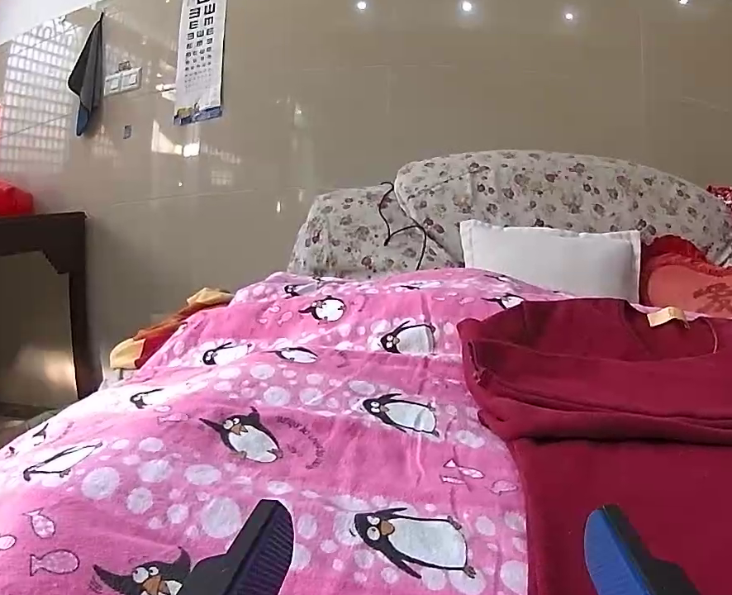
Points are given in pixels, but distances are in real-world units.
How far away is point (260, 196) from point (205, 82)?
0.485 m

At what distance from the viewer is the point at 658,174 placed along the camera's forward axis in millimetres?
1150

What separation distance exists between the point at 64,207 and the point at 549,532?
207.0cm

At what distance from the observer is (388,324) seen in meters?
0.485

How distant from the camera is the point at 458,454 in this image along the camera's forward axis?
0.941 feet

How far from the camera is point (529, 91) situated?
4.727 feet

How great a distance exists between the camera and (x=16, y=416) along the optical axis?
1.777 m

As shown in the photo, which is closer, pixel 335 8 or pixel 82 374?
pixel 335 8

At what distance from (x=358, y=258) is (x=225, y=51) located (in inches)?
39.03

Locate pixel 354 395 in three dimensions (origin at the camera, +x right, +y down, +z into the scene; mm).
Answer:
(-8, 67, 347)

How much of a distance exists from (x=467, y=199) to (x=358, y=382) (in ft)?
2.987

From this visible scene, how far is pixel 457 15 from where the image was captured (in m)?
1.454

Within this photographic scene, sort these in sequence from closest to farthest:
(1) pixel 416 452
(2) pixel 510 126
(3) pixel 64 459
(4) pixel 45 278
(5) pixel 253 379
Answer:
(3) pixel 64 459, (1) pixel 416 452, (5) pixel 253 379, (2) pixel 510 126, (4) pixel 45 278

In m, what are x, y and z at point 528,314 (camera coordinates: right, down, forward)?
(0.152, 0.014, 0.461)

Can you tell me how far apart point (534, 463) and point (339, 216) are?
1025 mm

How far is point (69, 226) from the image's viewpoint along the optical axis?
1.649m

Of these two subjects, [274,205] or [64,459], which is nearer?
[64,459]

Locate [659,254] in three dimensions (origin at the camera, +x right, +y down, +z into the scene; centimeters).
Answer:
(69.0, -12.9, 106.8)

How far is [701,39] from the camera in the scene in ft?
4.312

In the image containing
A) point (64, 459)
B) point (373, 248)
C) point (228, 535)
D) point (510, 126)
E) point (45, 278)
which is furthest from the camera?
point (45, 278)

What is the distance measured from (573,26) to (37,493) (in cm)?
175.5

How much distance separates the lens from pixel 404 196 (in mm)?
1242
